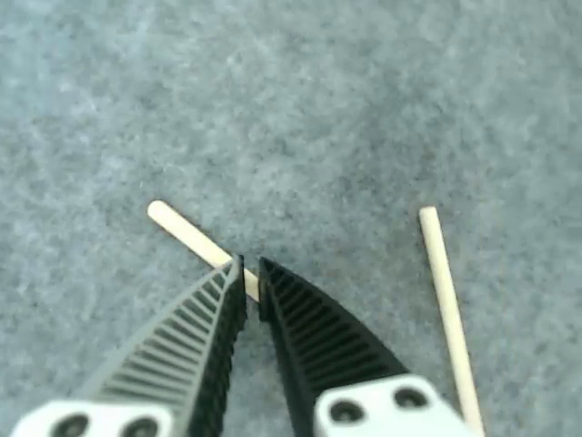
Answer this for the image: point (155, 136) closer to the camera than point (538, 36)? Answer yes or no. Yes.
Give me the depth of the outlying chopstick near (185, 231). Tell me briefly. 0.121 m or so.
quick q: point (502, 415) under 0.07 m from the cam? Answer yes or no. No.
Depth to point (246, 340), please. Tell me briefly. Roughly 0.129 m from the viewpoint.
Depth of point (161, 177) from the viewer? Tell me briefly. About 0.120 m.
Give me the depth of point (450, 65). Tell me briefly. Close to 0.141 m.
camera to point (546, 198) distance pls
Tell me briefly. Looks like 0.155 m.
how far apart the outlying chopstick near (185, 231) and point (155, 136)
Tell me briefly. Around 0.029 m, point to point.
